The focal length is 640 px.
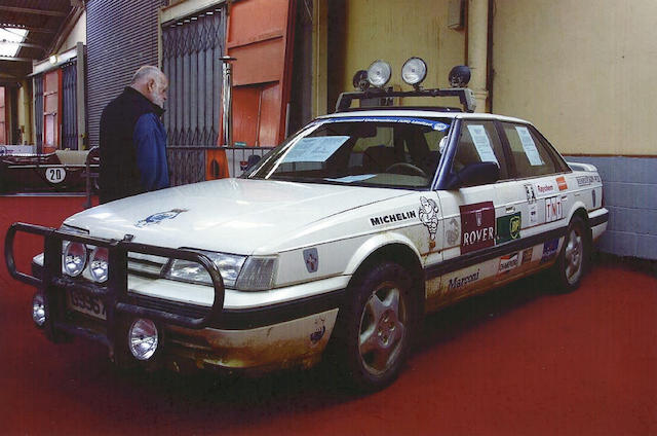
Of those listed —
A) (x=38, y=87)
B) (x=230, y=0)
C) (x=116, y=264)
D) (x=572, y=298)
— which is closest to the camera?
(x=116, y=264)

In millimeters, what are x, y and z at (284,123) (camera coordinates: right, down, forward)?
(-653, -1406, 9516)

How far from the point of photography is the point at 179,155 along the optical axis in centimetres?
1258

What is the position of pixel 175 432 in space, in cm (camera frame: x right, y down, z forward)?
(-59, 83, 246)

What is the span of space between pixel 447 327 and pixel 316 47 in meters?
5.80

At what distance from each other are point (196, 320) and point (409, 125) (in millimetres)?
1909

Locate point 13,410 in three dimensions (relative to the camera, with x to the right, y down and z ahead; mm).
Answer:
(-1304, 798, 2635)

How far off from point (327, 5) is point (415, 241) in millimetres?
6642

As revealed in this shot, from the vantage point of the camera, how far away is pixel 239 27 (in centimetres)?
1070

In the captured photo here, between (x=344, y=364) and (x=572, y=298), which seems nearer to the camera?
(x=344, y=364)

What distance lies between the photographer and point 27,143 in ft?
84.6

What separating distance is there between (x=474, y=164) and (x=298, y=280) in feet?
4.57

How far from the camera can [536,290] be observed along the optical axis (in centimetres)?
496

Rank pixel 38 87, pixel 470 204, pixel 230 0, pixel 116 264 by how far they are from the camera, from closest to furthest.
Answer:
pixel 116 264 < pixel 470 204 < pixel 230 0 < pixel 38 87

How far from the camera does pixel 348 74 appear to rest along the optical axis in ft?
29.1

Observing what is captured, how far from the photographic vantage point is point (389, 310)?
9.50 ft

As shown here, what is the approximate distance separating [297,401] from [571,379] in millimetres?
1349

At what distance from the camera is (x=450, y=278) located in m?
3.31

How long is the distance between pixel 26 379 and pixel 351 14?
22.9ft

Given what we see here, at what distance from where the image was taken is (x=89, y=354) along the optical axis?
333 cm

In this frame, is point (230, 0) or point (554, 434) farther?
point (230, 0)

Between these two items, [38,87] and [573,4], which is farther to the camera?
[38,87]

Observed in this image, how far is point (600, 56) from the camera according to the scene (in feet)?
19.8
